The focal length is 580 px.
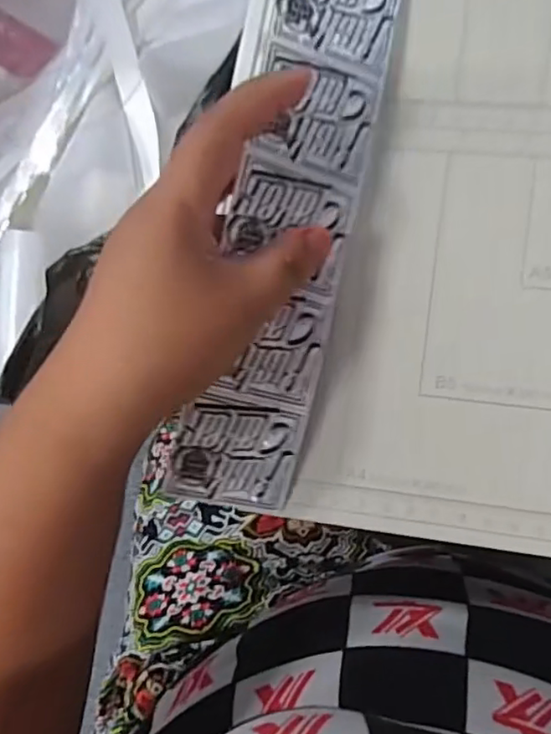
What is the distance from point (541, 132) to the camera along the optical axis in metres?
0.229

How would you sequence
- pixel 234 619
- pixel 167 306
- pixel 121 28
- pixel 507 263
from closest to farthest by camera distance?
1. pixel 167 306
2. pixel 507 263
3. pixel 234 619
4. pixel 121 28

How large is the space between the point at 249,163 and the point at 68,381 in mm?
102

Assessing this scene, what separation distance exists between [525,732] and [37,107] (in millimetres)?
457

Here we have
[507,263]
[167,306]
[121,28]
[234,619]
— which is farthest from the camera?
[121,28]

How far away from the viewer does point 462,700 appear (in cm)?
23.8

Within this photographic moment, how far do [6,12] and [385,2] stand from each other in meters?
0.311

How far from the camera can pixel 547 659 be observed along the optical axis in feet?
0.844

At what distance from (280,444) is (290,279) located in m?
0.066

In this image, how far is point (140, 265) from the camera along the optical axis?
0.630 feet

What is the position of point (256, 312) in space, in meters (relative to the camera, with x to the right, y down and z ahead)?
(-0.006, -0.018, 0.205)

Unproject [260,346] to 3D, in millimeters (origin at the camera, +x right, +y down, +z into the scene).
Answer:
(-5, -7, 227)

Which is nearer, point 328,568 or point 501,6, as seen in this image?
point 501,6

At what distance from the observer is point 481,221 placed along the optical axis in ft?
0.763

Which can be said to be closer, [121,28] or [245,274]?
[245,274]

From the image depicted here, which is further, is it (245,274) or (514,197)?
(514,197)

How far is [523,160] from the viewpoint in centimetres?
23.0

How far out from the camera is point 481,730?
22.5 cm

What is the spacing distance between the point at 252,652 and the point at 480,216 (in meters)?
0.239

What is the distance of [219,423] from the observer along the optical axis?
8.95 inches

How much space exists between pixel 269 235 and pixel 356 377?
0.065 m

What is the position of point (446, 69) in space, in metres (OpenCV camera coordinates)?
(0.070, -0.119, 0.240)

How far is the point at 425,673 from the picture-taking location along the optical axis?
252mm
